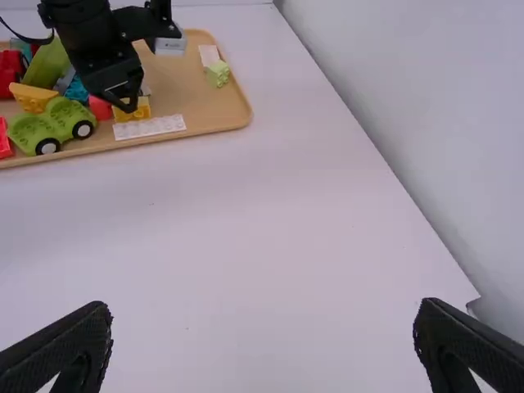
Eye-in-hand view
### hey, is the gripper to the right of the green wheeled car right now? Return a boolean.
true

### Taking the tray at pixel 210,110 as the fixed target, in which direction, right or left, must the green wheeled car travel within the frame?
right

